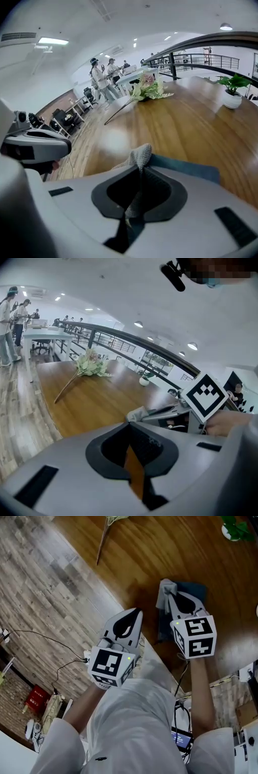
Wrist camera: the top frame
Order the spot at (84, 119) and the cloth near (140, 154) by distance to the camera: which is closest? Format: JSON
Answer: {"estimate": "cloth near (140, 154)"}
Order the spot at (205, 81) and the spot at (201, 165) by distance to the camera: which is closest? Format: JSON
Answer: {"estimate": "spot at (201, 165)"}
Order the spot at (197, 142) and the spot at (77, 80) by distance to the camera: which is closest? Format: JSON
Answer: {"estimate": "spot at (197, 142)"}
